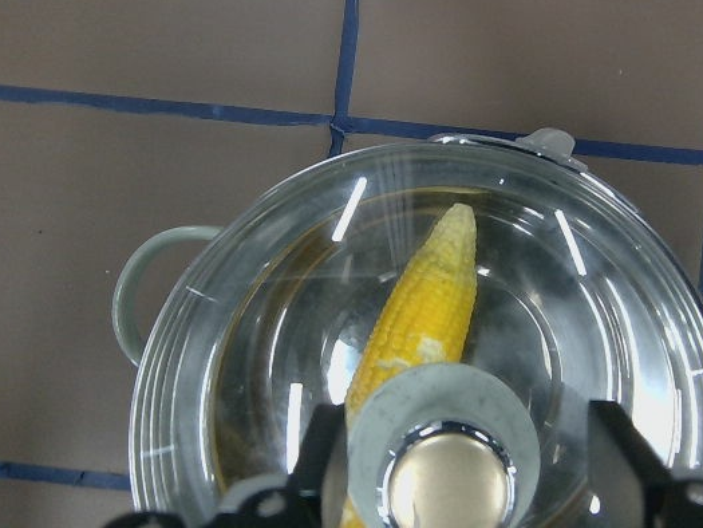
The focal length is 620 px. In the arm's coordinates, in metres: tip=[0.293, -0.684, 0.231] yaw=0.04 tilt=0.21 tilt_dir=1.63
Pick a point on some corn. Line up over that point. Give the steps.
Corn: pixel (421, 327)
Going straight down, the gripper lands at: (454, 387)
Offset right in the picture: about -0.012 m
Offset up in the picture: about 0.015 m
Picture right, in the arm's axes = (cos(yaw), sin(yaw)) = (cos(0.04), sin(0.04)) = (0.999, 0.040)
Picture up, in the arm's axes = (-sin(yaw), cos(yaw)) = (-0.040, 0.999)
Move = offset right * picture right + offset up * picture up = -0.012 * (0.999, 0.040) + 0.015 * (-0.040, 0.999) = (-0.013, 0.015) m
New position = tip + move = (0.293, -0.684) + (-0.013, 0.015) = (0.280, -0.669) m
Distance to move = sqrt((-0.013)^2 + 0.015^2) = 0.01985 m
Lined up already (within 0.02 m)? 0.01985 < 0.02, so yes
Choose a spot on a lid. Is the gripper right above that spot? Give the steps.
Lid: pixel (587, 312)
Going straight down, the gripper lands at: (454, 387)
Offset right in the picture: about 0.078 m
Offset up in the picture: about 0.017 m
Picture right, in the arm's axes = (cos(yaw), sin(yaw)) = (cos(0.04), sin(0.04)) = (0.999, 0.040)
Picture up, in the arm's axes = (-sin(yaw), cos(yaw)) = (-0.040, 0.999)
Move = offset right * picture right + offset up * picture up = 0.078 * (0.999, 0.040) + 0.017 * (-0.040, 0.999) = (0.077, 0.020) m
New position = tip + move = (0.293, -0.684) + (0.077, 0.020) = (0.370, -0.664) m
Distance to move = sqrt(0.077^2 + 0.020^2) = 0.080 m
Lined up (within 0.02 m)? 0.080 >= 0.02, so no
